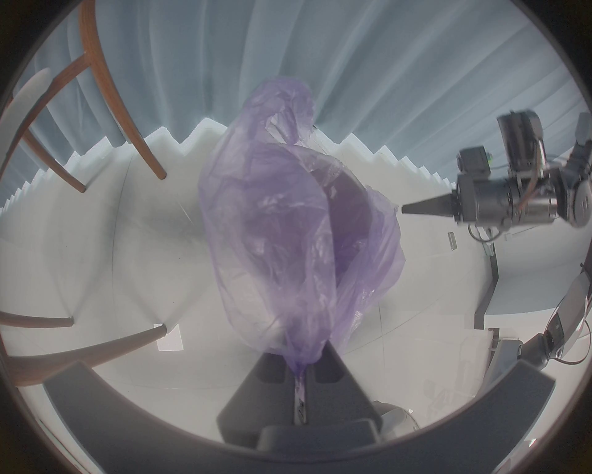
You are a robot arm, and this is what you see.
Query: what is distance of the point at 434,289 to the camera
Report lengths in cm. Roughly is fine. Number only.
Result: 63
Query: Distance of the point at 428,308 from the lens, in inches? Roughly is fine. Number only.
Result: 23
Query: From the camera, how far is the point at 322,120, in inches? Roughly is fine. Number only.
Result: 20
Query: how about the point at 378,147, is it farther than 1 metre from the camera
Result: no
